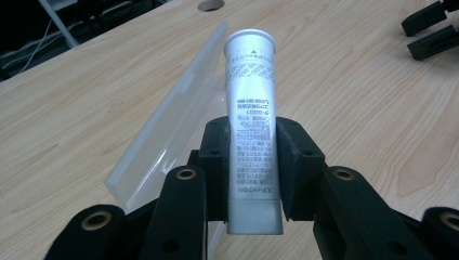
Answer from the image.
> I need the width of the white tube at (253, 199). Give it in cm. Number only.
1.9
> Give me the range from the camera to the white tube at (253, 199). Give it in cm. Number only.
8.8
